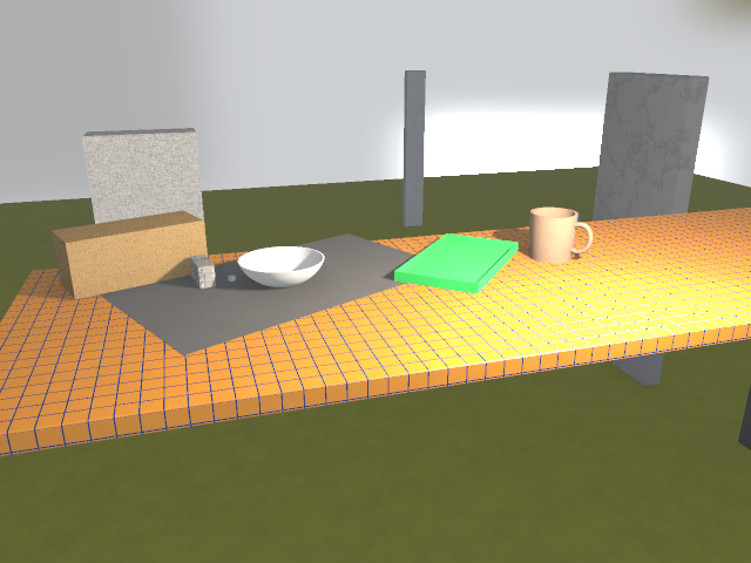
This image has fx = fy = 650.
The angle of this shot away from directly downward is 70°.
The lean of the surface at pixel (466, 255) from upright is 90°.
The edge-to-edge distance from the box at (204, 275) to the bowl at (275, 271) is 4.0 centimeters.
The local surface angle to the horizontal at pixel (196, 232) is 90°.
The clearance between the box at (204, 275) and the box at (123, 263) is 0.9 centimeters.
